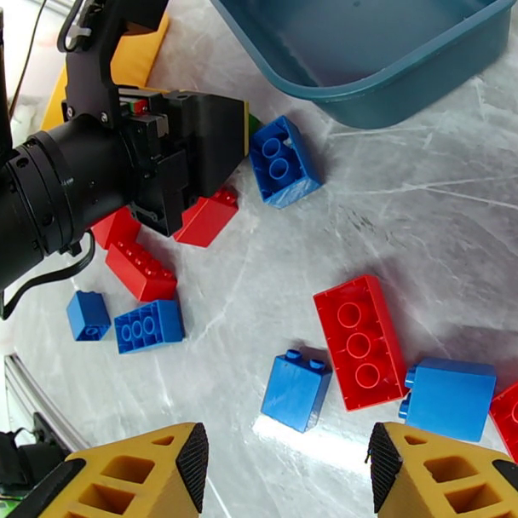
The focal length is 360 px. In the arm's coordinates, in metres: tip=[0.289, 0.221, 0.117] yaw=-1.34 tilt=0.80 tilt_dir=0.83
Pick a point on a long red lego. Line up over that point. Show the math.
Long red lego: pixel (362, 341)
Where the gripper would land: (381, 384)
Error right in the image ≈ -0.011 m
Error up in the image ≈ 0.022 m
Image right, in the arm's axes = (cos(yaw), sin(yaw)) = (cos(-1.34), sin(-1.34)) = (0.229, -0.973)
Image up, in the arm's axes = (-sin(yaw), cos(yaw)) = (0.973, 0.229)
Move = error right × image right + error up × image up = -0.011 × (0.229, -0.973) + 0.022 × (0.973, 0.229) = (0.019, 0.016) m
Target = tip + move = (0.289, 0.221) + (0.019, 0.016) = (0.308, 0.237) m
Distance to move = √(0.019² + 0.016²) = 0.025 m
Lined up before the move (within 0.02 m)? 0.025 ≥ 0.02, so no
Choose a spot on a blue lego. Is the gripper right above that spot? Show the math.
Blue lego: pixel (298, 382)
Where the gripper would land: (381, 384)
Error right in the image ≈ -0.049 m
Error up in the image ≈ -0.002 m
Image right, in the arm's axes = (cos(yaw), sin(yaw)) = (cos(-1.34), sin(-1.34)) = (0.229, -0.973)
Image up, in the arm's axes = (-sin(yaw), cos(yaw)) = (0.973, 0.229)
Move = error right × image right + error up × image up = -0.049 × (0.229, -0.973) + (-0.002) × (0.973, 0.229) = (-0.013, 0.047) m
Target = tip + move = (0.289, 0.221) + (-0.013, 0.047) = (0.276, 0.268) m
Distance to move = √((-0.013)² + 0.047²) = 0.049 m
Lined up (within 0.02 m)? 0.049 ≥ 0.02, so no
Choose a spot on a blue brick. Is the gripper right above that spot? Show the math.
Blue brick: pixel (447, 401)
Where the gripper would land: (381, 384)
Error right in the image ≈ 0.035 m
Error up in the image ≈ -0.006 m
Image right, in the arm's axes = (cos(yaw), sin(yaw)) = (cos(-1.34), sin(-1.34)) = (0.229, -0.973)
Image up, in the arm's axes = (-sin(yaw), cos(yaw)) = (0.973, 0.229)
Move = error right × image right + error up × image up = 0.035 × (0.229, -0.973) + (-0.006) × (0.973, 0.229) = (0.002, -0.035) m
Target = tip + move = (0.289, 0.221) + (0.002, -0.035) = (0.291, 0.186) m
Distance to move = √(0.002² + (-0.035)²) = 0.035 m
Lined up (within 0.02 m)? 0.035 ≥ 0.02, so no
